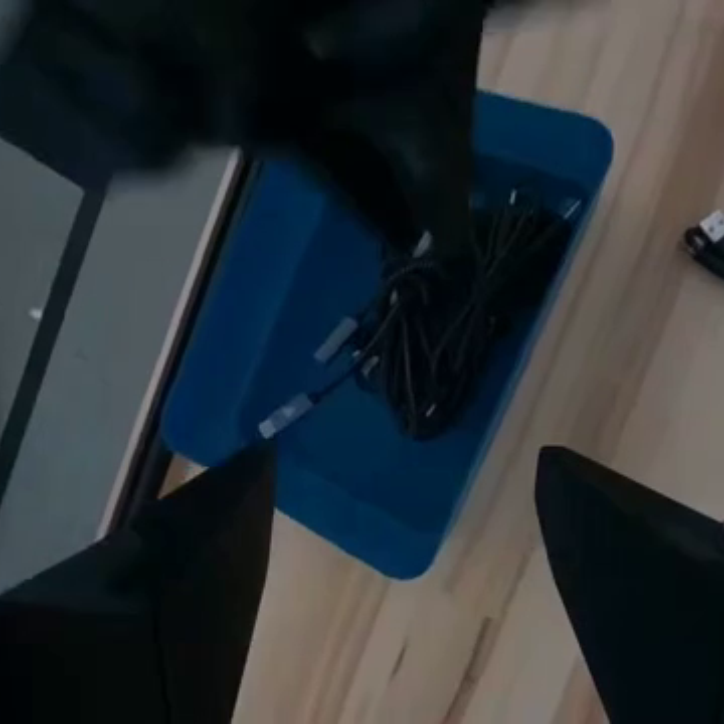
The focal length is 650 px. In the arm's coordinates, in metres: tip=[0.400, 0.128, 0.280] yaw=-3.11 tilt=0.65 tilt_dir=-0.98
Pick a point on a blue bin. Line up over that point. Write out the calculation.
Blue bin: at (375, 485)
Spot straight below the gripper: (568, 490)
Gap right in the image ≈ -0.118 m
Gap up in the image ≈ 0.004 m
Image right, in the arm's axes = (cos(yaw), sin(yaw)) = (cos(-3.11), sin(-3.11)) = (-1.000, -0.032)
Image up, in the arm's axes = (-sin(yaw), cos(yaw)) = (0.032, -1.000)
Move = gap right · image right + gap up · image up = -0.118 · (-1.000, -0.032) + 0.004 · (0.032, -1.000) = (0.118, 0.000) m
Goal = tip + move = (0.400, 0.128) + (0.118, 0.000) = (0.518, 0.128) m
Distance to move = √(0.118² + 0.000²) = 0.118 m
Lined up before moving (within 0.02 m)? 0.118 ≥ 0.02, so no
